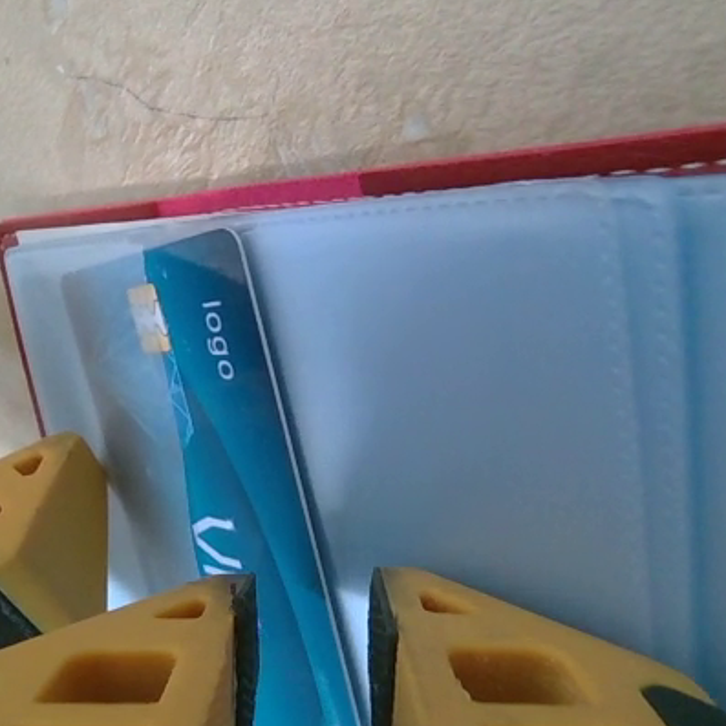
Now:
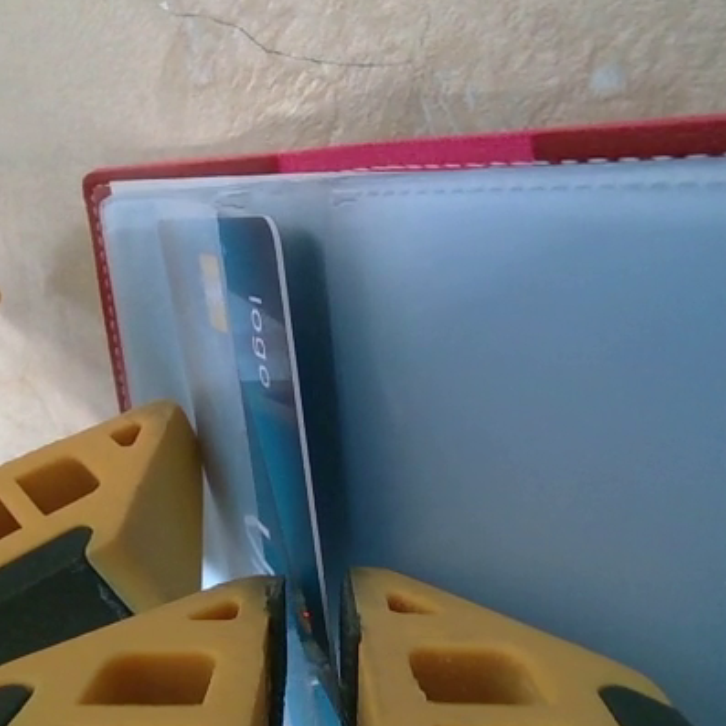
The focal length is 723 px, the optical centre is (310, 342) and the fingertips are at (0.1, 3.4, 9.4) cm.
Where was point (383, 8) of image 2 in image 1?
[241, 70]
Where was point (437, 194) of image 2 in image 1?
[313, 222]
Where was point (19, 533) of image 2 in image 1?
out of view
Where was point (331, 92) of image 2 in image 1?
[206, 142]
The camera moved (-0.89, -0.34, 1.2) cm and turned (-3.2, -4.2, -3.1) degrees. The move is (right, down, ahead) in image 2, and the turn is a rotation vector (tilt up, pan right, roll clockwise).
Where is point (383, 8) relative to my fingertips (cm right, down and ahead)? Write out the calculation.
Same point in image 1: (241, 70)
Lens distortion: small
With the camera's turn undone = (241, 70) rotated by (3.2, 4.2, 3.1) degrees = (309, 22)
Shift in x = 309 - 383 = -74 px
Pixels from centre = 309 - 310 = -1 px
Depth = (focal length * move right - pixels from centre * move ahead) / shift = (723 * (-0.89) - (-1) * 1.2) / (-74) = (-643.47 - (-1.2)) / (-74) = -642.27 / (-74) = 8.7 cm
Right of the camera = (x - centre x) * depth / focal length = (383 - 310) * 8.7 / 723 = 0.9 cm
Down from the camera = (y - centre y) * depth / focal length = (8 - 342) * 8.7 / 723 = -4.0 cm
From the fingertips = (right, down, depth) - fingertips = (0.9, -4.0, 8.7) - (0.1, 3.4, 9.4) = (0.8, -7.4, -0.7) cm
Between the fingers? no
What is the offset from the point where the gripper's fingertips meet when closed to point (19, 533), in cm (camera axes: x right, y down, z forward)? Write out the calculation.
Same point in image 1: out of view, so can't triangulate
Estimated depth ~ 9.8 cm
Right of the camera = (x - centre x) * depth / focal length = (19 - 310) * 9.8 / 723 = -3.9 cm
Down from the camera = (y - centre y) * depth / focal length = (533 - 342) * 9.8 / 723 = 2.6 cm
From the fingertips = (right, down, depth) - fingertips = (-3.9, 2.6, 9.8) - (0.1, 3.4, 9.4) = (-4.0, -0.8, 0.4) cm
Between the fingers? maybe
